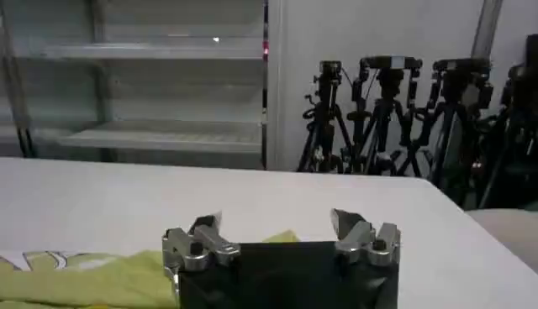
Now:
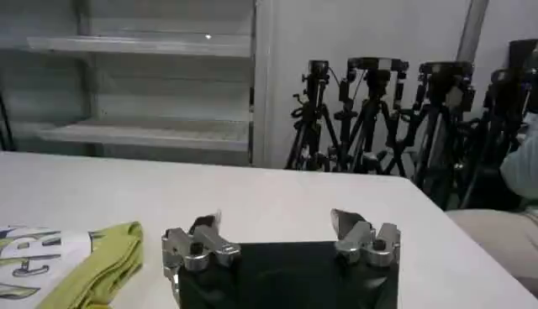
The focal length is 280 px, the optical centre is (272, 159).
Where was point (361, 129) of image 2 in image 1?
[374, 129]
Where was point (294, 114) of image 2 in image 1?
[306, 115]
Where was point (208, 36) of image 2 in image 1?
[216, 40]
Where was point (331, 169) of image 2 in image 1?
[344, 170]
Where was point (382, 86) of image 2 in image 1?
[396, 85]
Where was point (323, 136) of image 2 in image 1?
[336, 137]
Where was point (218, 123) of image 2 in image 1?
[230, 125]
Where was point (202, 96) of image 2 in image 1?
[213, 99]
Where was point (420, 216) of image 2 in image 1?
[444, 218]
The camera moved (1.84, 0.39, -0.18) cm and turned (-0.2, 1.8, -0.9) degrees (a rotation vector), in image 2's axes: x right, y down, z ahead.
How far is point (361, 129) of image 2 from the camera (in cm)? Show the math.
Match in image 1: (374, 129)
Lens distortion: small
With the camera's turn undone = (374, 129) rotated by (0.2, -1.8, 0.9) degrees = (365, 130)
Shift in x = 365 - 361 = 4 px, too small to triangulate
Depth ~ 123.4 cm
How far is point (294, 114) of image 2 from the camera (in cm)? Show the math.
Match in image 1: (306, 115)
Lens distortion: small
With the camera's turn undone = (306, 115) rotated by (0.2, -1.8, 0.9) degrees = (298, 115)
Shift in x = 298 - 294 = 4 px, too small to triangulate
Depth ~ 136.4 cm
